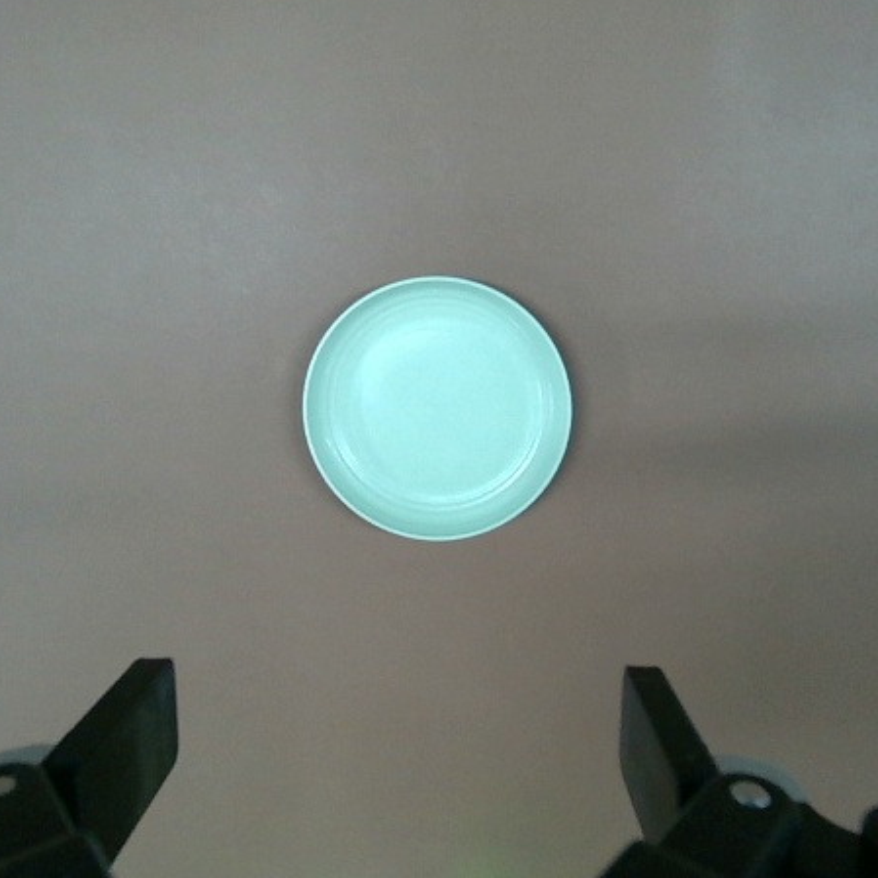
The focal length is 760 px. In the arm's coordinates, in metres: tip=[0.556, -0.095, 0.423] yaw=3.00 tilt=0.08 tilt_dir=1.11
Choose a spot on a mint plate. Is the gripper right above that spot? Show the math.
Mint plate: pixel (437, 411)
Going straight down, the gripper lands at: (448, 409)
Error right in the image ≈ -0.009 m
Error up in the image ≈ -0.002 m
Image right, in the arm's axes = (cos(yaw), sin(yaw)) = (cos(3.00), sin(3.00)) = (-0.990, 0.141)
Image up, in the arm's axes = (-sin(yaw), cos(yaw)) = (-0.141, -0.990)
Move = error right * image right + error up * image up = -0.009 * (-0.990, 0.141) + (-0.002) * (-0.141, -0.990) = (0.009, 0.001) m
Goal = tip + move = (0.556, -0.095) + (0.009, 0.001) = (0.565, -0.094) m
Length of the move = sqrt(0.009^2 + 0.001^2) = 0.009 m
Lined up (within 0.02 m)? 0.009 < 0.02, so yes
